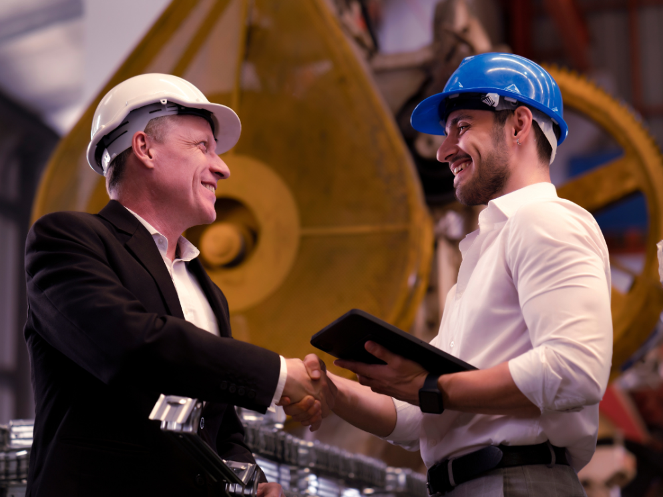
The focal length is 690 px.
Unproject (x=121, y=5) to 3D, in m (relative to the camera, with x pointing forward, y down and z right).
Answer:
(5.20, -1.83, -1.57)

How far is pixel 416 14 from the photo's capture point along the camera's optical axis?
36.7 feet

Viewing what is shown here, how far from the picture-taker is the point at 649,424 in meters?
10.2

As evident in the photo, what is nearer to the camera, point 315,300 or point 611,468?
point 315,300

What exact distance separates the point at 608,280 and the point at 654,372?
954cm

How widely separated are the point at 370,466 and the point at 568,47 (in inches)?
540

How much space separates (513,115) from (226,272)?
2.56 metres

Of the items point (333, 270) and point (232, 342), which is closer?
point (232, 342)

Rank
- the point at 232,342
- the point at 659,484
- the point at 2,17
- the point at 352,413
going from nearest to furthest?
the point at 232,342
the point at 352,413
the point at 2,17
the point at 659,484

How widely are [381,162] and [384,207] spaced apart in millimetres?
273

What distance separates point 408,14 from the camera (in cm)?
1137

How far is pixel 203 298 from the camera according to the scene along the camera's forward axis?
6.67 ft

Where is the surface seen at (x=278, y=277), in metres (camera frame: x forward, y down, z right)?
(4.16, 0.17, -0.32)

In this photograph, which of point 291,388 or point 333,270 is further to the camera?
point 333,270

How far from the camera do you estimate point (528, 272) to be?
159cm

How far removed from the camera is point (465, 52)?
5116 mm

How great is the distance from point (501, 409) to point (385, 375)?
0.99 feet

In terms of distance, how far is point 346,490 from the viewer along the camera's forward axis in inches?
112

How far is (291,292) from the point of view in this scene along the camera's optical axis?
414 centimetres

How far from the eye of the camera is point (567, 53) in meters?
15.4

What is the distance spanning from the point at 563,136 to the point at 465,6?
373cm

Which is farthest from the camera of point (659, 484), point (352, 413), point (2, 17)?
point (659, 484)

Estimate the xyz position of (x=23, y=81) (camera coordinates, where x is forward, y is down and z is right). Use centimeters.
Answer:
(572, -138, -253)
